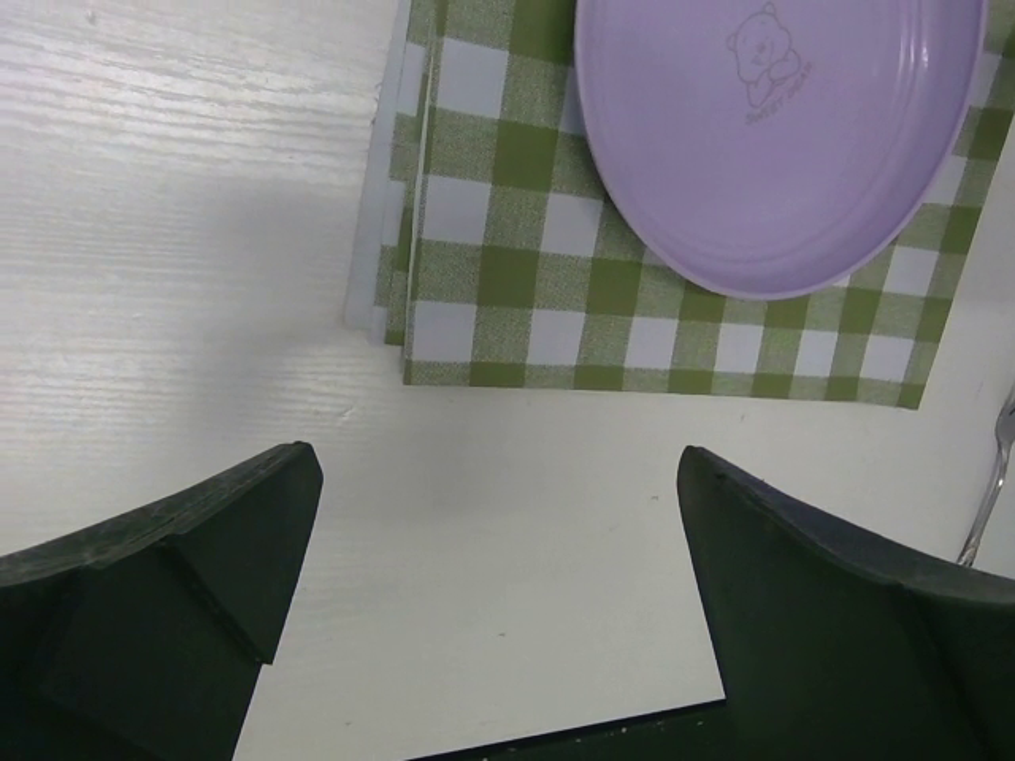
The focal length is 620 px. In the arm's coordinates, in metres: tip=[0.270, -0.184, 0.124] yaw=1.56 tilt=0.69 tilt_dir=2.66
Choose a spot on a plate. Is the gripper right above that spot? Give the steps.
Plate: pixel (777, 143)
Where the gripper would land: (409, 354)
Offset right in the image ≈ 0.169 m
Offset up in the image ≈ 0.085 m
Image right, in the arm's axes = (cos(yaw), sin(yaw)) = (cos(1.56), sin(1.56)) = (0.011, 1.000)
Image up, in the arm's axes = (-sin(yaw), cos(yaw)) = (-1.000, 0.011)
Move = offset right * image right + offset up * image up = 0.169 * (0.011, 1.000) + 0.085 * (-1.000, 0.011) = (-0.083, 0.170) m
Goal = tip + move = (0.270, -0.184) + (-0.083, 0.170) = (0.187, -0.014) m
Length of the move = sqrt((-0.083)^2 + 0.170^2) = 0.189 m
Lined up (within 0.02 m)? 0.189 >= 0.02, so no
